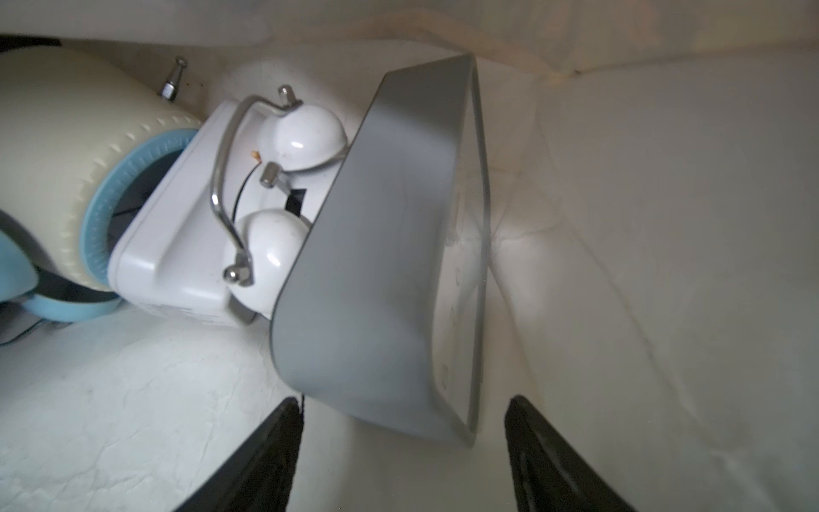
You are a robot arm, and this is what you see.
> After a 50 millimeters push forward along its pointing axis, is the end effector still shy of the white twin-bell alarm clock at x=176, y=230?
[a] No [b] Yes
a
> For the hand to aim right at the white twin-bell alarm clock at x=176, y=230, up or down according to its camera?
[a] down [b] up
b
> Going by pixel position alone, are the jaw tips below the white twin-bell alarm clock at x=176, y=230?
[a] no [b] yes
b
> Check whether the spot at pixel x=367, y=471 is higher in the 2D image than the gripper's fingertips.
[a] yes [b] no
b
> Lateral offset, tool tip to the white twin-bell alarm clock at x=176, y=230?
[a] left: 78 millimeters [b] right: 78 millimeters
a
